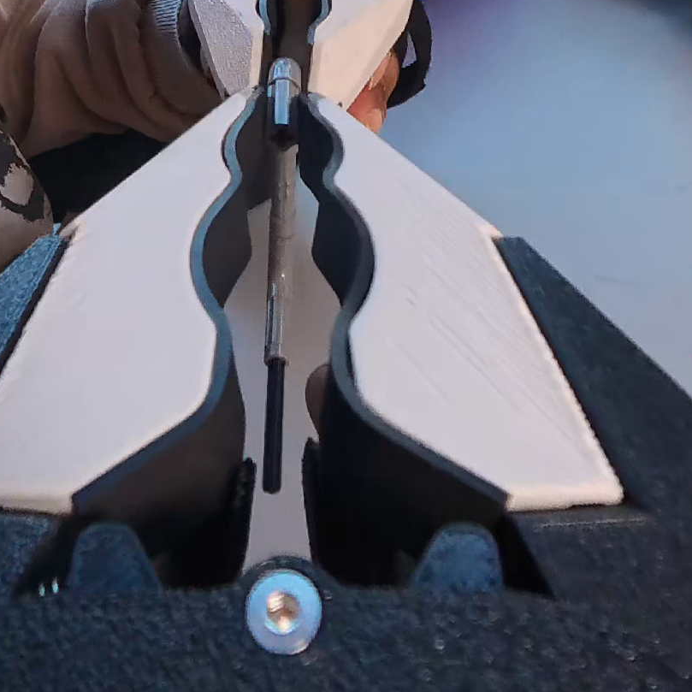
[request] Pick the nearer of pixel (56, 513) and pixel (404, 34).
[reply] Between pixel (56, 513) and pixel (404, 34), the one that comes first in depth is pixel (56, 513).
[request] Tell me the distance between the camera and pixel (141, 2). In meters, please.
[reply] Relative to the camera, pixel (141, 2) sits at a depth of 0.318 metres.
[request] If I'm looking through this camera, how far away is pixel (215, 399), in meters?
[reply] Pixel (215, 399) appears at a camera distance of 0.075 metres.
[request] Distance of pixel (274, 268) from the lens, in meters?
[reply] Measured from the camera, pixel (274, 268) is 0.160 metres away.
[request] Tell me if pixel (484, 45) is nearer to the camera than 0.29 metres. Reply YES or NO.
[reply] NO
[request] Distance, pixel (215, 399) to pixel (274, 268), in meters?
[reply] The actual distance between pixel (215, 399) and pixel (274, 268) is close to 0.089 metres.
[request] Depth to pixel (295, 594), please. In meters, please.
[reply] The camera sees pixel (295, 594) at a depth of 0.060 metres.
